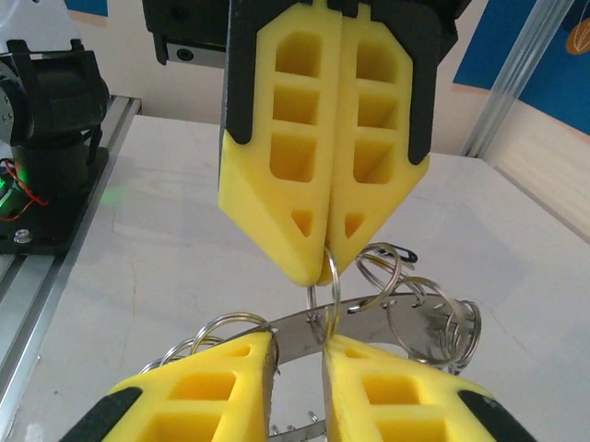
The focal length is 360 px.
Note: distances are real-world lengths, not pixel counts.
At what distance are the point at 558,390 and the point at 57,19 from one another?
1.755 ft

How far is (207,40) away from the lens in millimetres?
118

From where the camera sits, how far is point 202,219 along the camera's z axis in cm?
40.8

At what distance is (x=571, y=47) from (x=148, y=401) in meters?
0.86

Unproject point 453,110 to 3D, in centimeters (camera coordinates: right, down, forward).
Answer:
(34.7, -23.9, 78.2)

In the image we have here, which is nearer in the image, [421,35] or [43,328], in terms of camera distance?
[421,35]

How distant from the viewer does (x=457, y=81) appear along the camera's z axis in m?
0.74

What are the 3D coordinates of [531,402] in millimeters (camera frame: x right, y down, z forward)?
(200, 153, 302)

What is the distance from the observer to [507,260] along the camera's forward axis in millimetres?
477

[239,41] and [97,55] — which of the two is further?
[97,55]

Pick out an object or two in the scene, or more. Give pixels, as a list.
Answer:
- keyring [335, 296]

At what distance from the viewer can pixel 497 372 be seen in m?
0.32

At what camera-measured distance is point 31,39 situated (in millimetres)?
283

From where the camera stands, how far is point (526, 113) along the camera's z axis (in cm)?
73.0

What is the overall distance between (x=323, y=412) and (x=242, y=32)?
0.835 ft

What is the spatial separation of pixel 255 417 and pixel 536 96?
0.86 metres

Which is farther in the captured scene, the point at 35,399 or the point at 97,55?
the point at 97,55

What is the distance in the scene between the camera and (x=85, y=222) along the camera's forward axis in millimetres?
366
